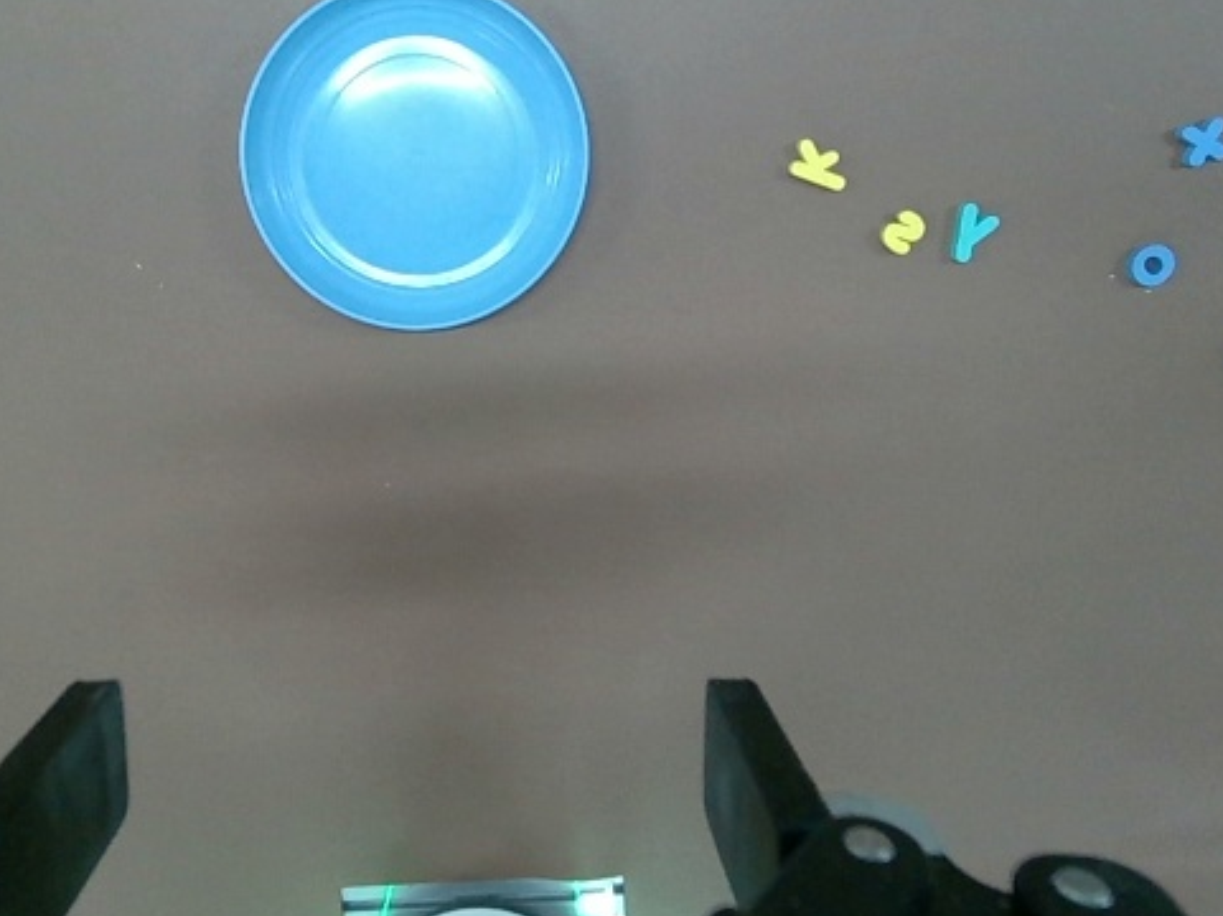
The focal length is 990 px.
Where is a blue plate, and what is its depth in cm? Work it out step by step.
Position in the image: (413, 125)
Edge pixels: (242, 152), (588, 152)
Size in the image = 588 − 242 = 346 px
Real size ≈ 19.7 cm
Depth = focal length × real size / size in the image = 990 × 19.7 / 346 = 56.4 cm
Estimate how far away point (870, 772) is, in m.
0.649
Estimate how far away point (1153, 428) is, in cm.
60.3
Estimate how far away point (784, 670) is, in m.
0.636
